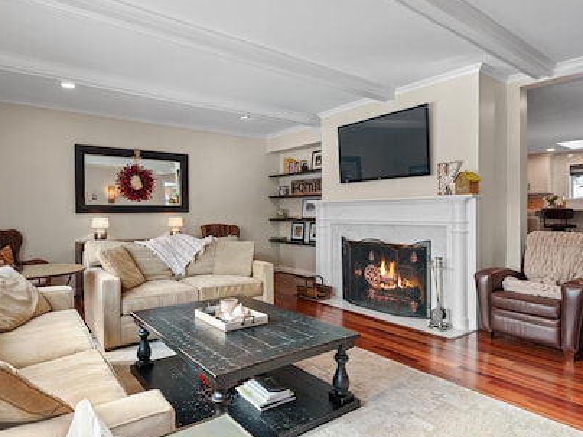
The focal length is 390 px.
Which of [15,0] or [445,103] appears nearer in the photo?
[15,0]

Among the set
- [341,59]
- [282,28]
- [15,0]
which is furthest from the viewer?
[341,59]

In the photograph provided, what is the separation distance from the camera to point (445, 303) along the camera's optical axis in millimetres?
3934

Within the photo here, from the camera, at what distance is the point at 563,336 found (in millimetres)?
3088

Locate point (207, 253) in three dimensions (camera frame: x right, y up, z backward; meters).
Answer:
(-0.95, -0.39, -4.24)

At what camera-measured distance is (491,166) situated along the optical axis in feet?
13.1

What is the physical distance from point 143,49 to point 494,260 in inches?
153

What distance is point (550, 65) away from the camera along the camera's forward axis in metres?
3.83

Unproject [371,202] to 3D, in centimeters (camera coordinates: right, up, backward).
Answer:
(89, 18, -450)

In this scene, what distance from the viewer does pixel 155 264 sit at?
3865mm

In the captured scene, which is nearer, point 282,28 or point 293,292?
point 282,28

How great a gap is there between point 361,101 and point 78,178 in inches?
147

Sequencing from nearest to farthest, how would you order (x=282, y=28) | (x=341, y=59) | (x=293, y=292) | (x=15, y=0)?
1. (x=15, y=0)
2. (x=282, y=28)
3. (x=341, y=59)
4. (x=293, y=292)

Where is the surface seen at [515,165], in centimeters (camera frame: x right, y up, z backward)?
(223, 53, -409)

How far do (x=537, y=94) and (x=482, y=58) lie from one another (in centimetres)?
159

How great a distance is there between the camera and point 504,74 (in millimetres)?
3975

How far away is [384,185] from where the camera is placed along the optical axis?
4583 millimetres

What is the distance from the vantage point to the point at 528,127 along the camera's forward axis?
250 inches

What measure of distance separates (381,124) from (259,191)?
2.89m

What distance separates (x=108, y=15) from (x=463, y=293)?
376 centimetres

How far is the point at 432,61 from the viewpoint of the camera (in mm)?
3663

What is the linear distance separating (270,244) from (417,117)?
3638mm
